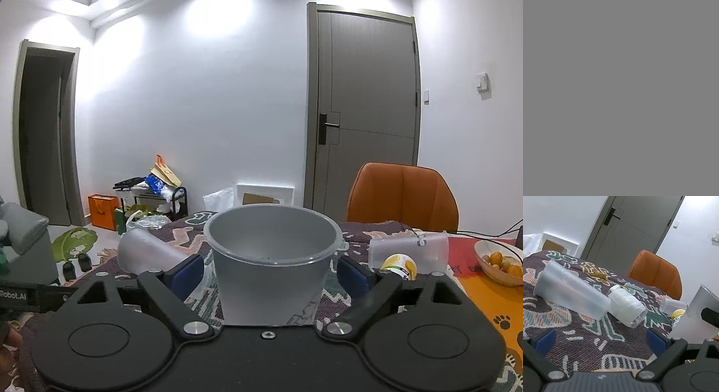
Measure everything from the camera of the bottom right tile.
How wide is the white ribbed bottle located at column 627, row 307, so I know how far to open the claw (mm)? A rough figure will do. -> 68
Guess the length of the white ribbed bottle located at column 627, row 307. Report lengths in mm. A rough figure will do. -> 102
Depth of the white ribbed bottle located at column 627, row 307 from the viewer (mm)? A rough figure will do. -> 348
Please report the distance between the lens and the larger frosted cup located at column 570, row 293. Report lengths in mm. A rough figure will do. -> 306
